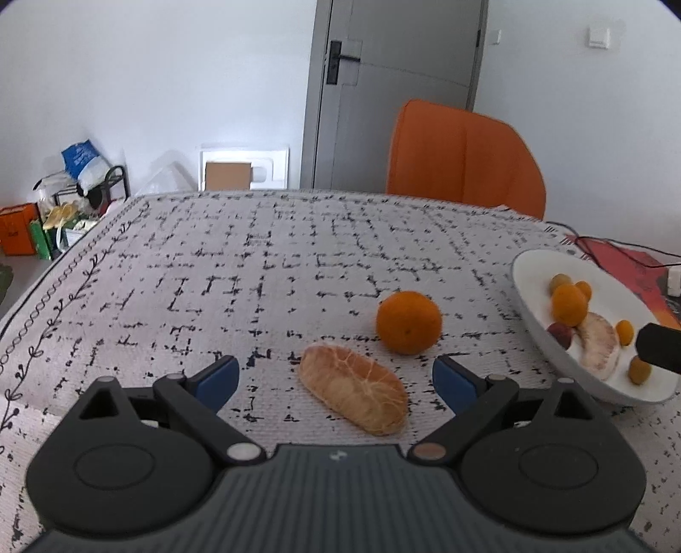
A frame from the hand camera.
estimated depth of the orange chair near (464, 162): 71.1 cm
camera-to-peeled pomelo segment near (353, 394) distance: 16.3 cm
range delta pixel (368, 219) minus pixel (459, 388): 26.0 cm
straight-line distance the orange chair near (464, 162) to the peeled pomelo segment near (353, 394): 72.8 cm
pixel (417, 411) camera range: 17.0 cm
nearest pick (the patterned tablecloth near (256, 264), pixel (496, 95)): the patterned tablecloth near (256, 264)
